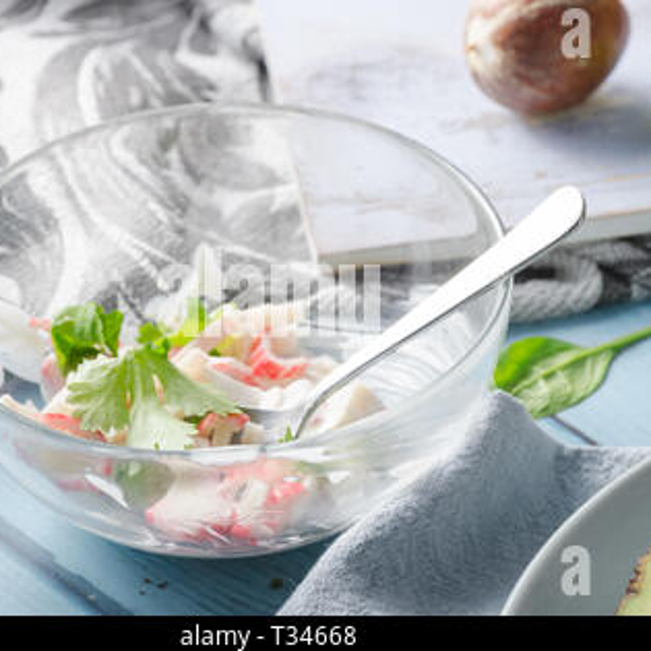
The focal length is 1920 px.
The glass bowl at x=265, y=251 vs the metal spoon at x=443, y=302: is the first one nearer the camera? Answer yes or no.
no
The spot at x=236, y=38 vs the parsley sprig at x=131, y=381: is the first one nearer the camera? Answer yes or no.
no
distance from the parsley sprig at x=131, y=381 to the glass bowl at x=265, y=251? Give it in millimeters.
A string stretched from the parsley sprig at x=131, y=381 to the glass bowl at x=265, y=251 would measure 134 mm.
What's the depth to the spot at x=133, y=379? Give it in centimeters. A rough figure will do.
The spot at x=133, y=379 lies at roughly 56 cm from the camera.
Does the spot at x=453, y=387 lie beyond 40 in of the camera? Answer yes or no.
no
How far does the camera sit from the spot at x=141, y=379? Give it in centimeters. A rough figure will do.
The distance from the camera to the spot at x=141, y=379 is 56 cm.
